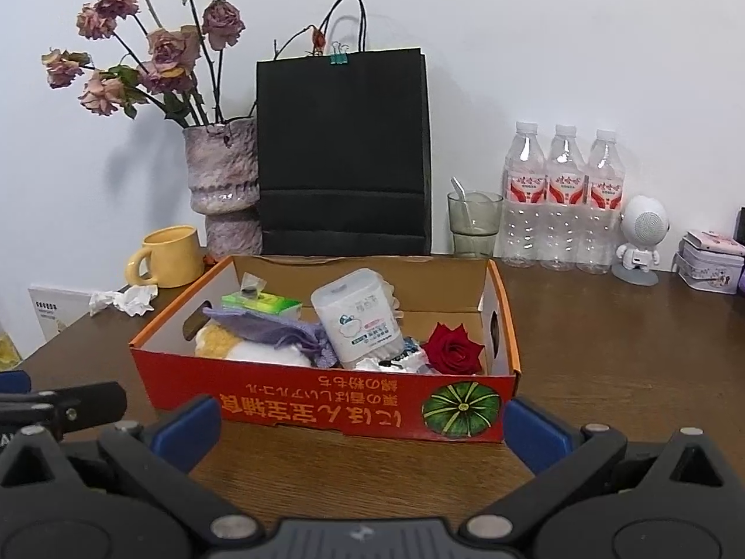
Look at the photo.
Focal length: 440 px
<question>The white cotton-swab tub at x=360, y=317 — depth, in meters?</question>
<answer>0.39</answer>
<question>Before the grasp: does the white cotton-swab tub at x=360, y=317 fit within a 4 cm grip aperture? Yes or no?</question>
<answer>no</answer>
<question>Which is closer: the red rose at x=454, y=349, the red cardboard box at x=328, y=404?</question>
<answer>red cardboard box</answer>
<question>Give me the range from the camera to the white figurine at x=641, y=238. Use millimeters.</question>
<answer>563</answer>
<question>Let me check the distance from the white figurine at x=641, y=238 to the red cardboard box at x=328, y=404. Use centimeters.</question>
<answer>54</answer>
